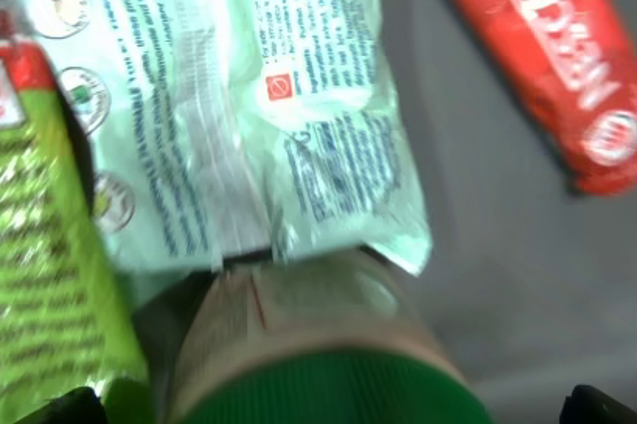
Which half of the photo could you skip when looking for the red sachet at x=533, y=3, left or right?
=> left
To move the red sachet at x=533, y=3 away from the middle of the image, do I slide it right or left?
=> right
